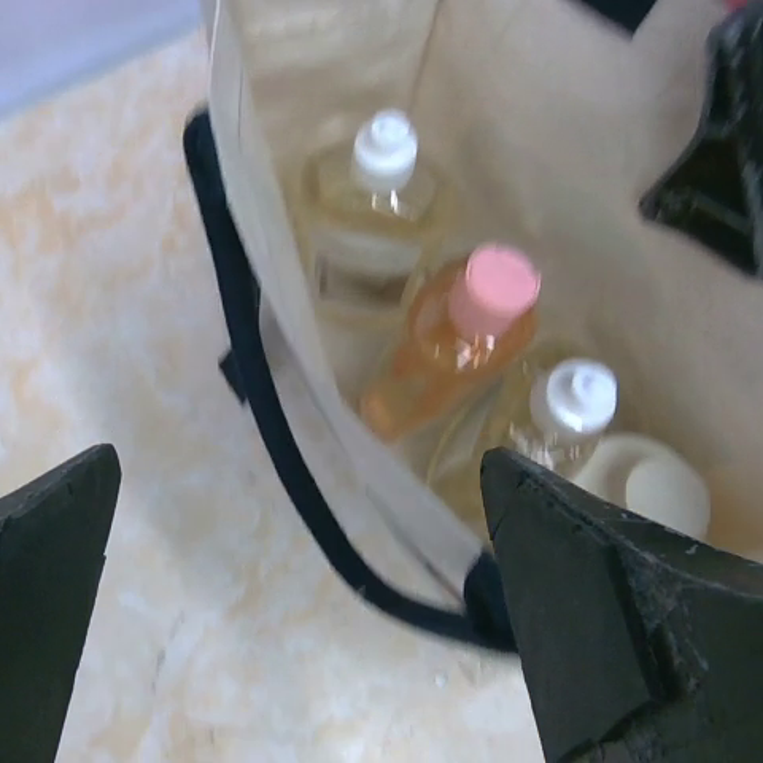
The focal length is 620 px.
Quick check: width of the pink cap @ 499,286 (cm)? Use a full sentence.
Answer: Width-wise, the pink cap @ 499,286 comes in at 3.0cm.
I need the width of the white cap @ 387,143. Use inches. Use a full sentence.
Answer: The white cap @ 387,143 is approximately 1.2in in width.
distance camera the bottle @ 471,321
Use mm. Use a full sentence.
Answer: The camera sees the bottle @ 471,321 at a depth of 270mm.
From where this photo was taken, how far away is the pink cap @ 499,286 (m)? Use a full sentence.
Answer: From the lens, the pink cap @ 499,286 is about 0.250m away.
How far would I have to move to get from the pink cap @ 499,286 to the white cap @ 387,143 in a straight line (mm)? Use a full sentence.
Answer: Measured in 3D, the distance from the pink cap @ 499,286 to the white cap @ 387,143 is 89mm.
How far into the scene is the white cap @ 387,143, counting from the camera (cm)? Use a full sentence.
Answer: In camera coordinates, the white cap @ 387,143 has a depth of 28.6cm.
